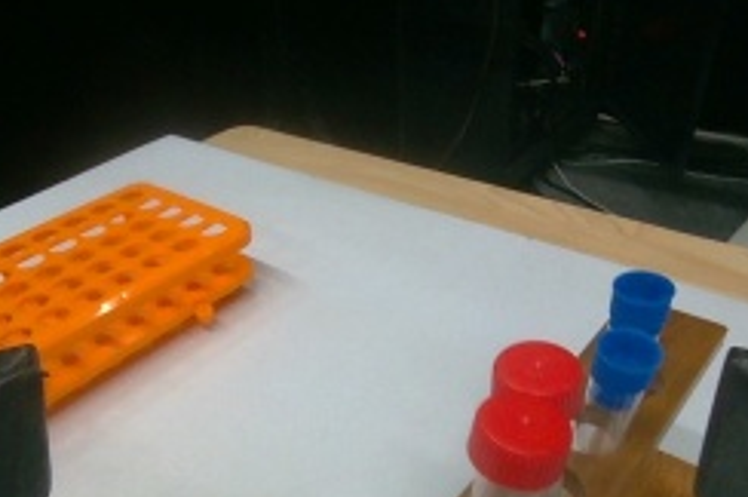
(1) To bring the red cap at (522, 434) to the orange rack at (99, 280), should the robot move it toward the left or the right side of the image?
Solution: Left
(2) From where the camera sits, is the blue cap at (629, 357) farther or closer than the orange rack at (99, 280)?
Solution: Closer
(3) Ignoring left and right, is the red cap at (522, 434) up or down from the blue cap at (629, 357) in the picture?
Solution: Down
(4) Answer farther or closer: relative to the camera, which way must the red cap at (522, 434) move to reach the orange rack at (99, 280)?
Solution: Farther
